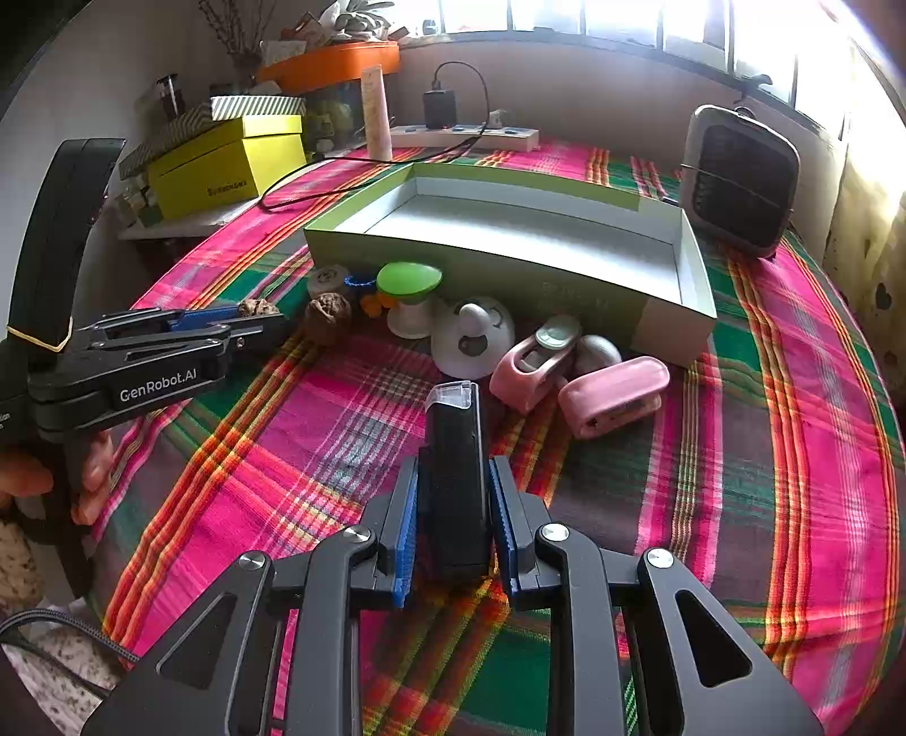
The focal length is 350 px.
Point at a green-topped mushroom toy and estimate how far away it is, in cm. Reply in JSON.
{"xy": [408, 294], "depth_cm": 15.6}
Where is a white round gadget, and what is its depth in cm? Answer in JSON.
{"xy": [473, 337], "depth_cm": 15.1}
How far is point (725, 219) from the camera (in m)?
0.221
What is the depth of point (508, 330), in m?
0.151
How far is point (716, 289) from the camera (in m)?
0.196
